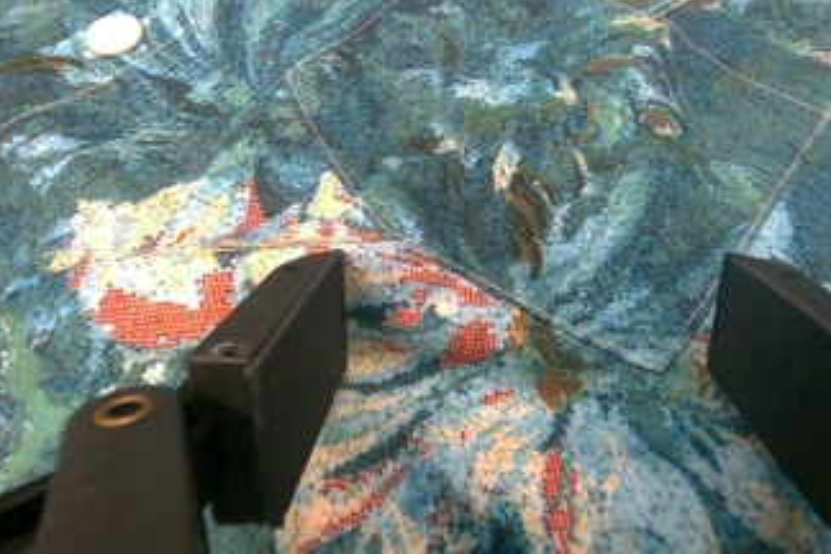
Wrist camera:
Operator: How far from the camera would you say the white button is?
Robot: 13.6cm.
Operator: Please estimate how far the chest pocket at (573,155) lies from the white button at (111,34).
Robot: 11.6cm.
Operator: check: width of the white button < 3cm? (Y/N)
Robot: Y.
